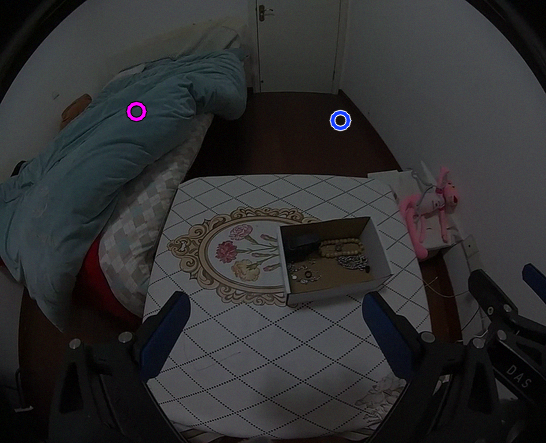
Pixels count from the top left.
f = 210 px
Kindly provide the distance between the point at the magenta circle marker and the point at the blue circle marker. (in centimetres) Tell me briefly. Estimated: 159.3 centimetres.
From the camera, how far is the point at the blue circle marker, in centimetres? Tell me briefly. Its depth is about 155.6 centimetres.
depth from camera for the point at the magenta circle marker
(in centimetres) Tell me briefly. It's about 44.9 centimetres away.
